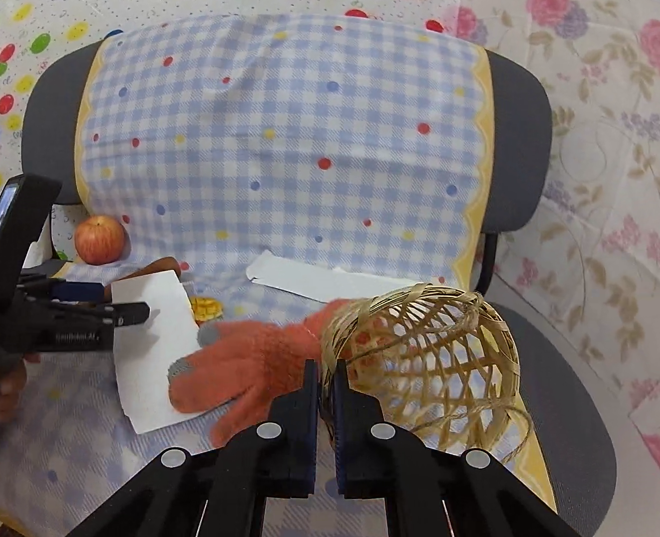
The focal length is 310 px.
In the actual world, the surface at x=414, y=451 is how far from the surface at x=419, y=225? 34.6 cm.
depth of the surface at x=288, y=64 31.0 cm.
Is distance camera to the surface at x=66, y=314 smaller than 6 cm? No.
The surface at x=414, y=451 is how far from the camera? 6.3 cm.
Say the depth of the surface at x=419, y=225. 38.1 cm.
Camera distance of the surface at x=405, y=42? 31.3 cm.
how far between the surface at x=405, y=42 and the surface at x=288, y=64 15.4 cm.
